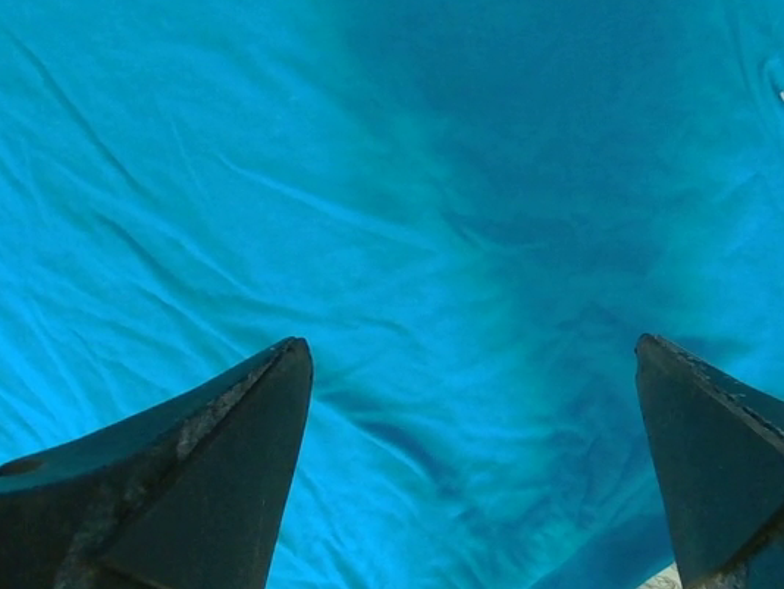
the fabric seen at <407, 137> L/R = left
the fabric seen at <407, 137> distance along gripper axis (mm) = 117
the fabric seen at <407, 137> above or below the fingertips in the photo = above
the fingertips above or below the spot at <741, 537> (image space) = above
